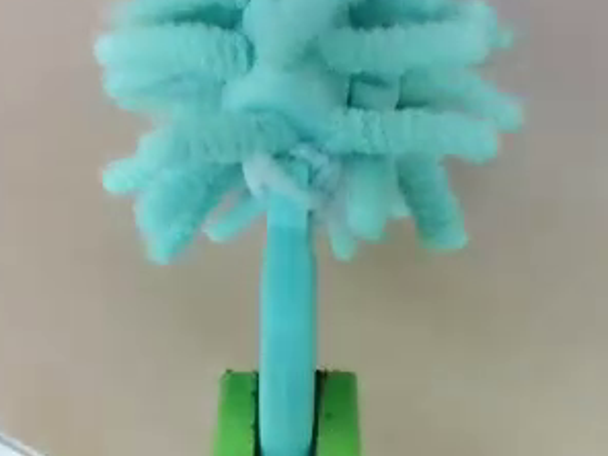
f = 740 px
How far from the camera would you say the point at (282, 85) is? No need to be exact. Maybe 11cm.
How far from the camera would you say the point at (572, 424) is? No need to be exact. Maybe 28cm.
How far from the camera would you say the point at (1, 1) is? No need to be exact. Maybe 25cm.
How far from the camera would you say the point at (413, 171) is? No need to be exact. Maybe 12cm.
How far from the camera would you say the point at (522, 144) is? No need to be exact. Maybe 25cm.
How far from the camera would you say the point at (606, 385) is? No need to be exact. Maybe 27cm.
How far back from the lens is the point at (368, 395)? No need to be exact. The point at (368, 395) sits about 28cm away.
